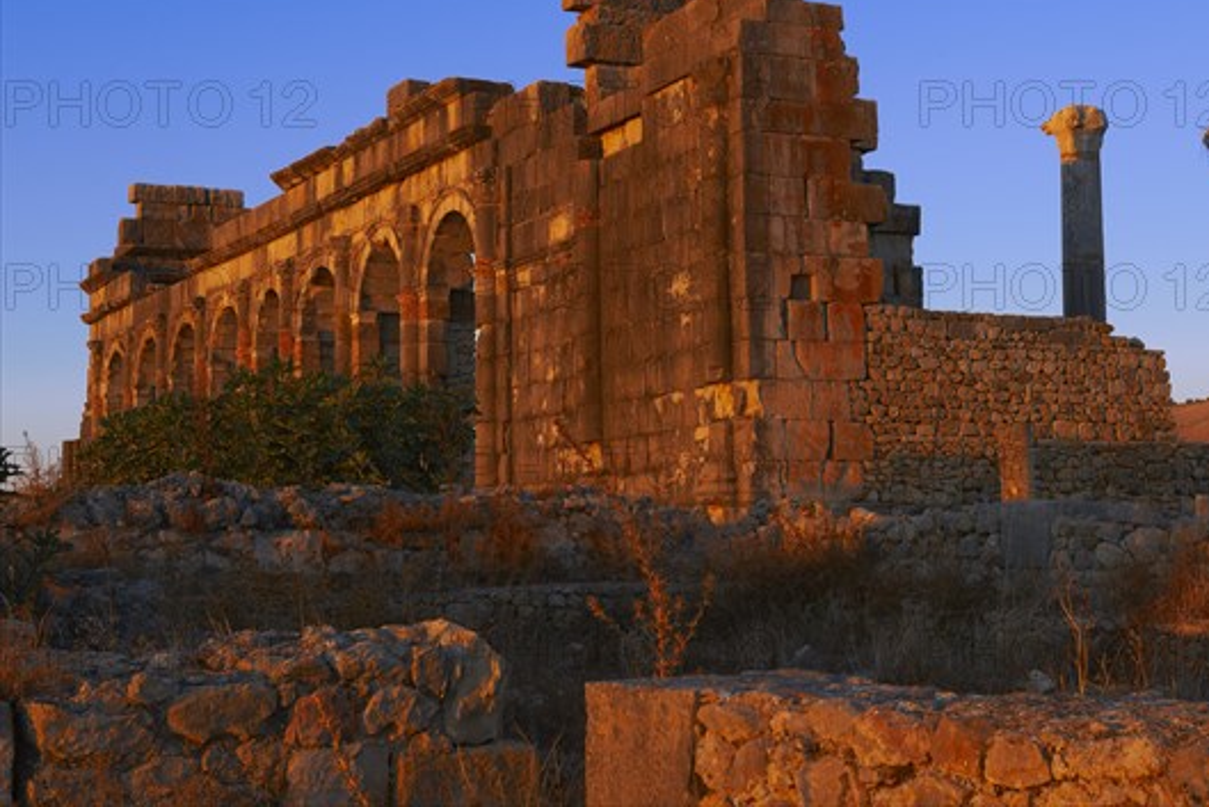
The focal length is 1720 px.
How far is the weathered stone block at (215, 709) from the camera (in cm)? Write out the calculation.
Opposite edges: (165, 721), (278, 704)
Actual size ≈ 38.0 cm
Apparent size = √((278 - 165)² + (721 - 704)²) = 114 px
Distance from the camera = focal length × actual size / apparent size = 1720 × 38.0 / 114 = 573.3 cm
